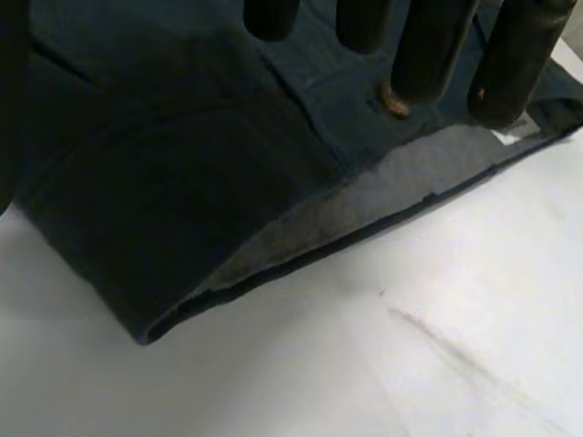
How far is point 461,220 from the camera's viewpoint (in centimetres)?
26.8

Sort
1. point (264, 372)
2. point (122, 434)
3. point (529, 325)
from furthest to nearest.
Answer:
point (529, 325), point (264, 372), point (122, 434)

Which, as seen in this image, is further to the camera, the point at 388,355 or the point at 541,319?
the point at 541,319

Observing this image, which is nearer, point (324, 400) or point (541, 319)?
point (324, 400)

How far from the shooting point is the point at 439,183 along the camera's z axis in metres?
0.274

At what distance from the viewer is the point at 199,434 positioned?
139 mm

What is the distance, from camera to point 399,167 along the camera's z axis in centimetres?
26.2

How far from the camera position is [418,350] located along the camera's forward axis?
0.200m

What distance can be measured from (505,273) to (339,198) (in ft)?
0.283

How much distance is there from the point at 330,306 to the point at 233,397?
4.9cm

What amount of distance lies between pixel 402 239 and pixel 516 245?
0.262ft

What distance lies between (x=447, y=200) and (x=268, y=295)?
0.406ft

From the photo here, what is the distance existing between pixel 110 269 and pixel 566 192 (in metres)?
0.294

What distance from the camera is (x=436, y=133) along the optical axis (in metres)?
0.299

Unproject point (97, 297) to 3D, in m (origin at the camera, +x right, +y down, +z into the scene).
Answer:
(-0.046, 0.019, 0.145)

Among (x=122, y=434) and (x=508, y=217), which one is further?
(x=508, y=217)

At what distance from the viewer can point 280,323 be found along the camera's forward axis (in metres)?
0.173

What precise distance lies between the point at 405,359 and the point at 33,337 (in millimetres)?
112

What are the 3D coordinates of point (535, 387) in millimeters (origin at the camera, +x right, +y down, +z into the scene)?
(87, 61, 225)

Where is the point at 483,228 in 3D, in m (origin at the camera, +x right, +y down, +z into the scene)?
(0.085, 0.004, 0.274)

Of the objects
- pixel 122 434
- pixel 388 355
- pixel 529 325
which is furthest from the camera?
pixel 529 325

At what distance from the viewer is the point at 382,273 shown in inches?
8.41

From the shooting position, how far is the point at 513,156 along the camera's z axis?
343 mm
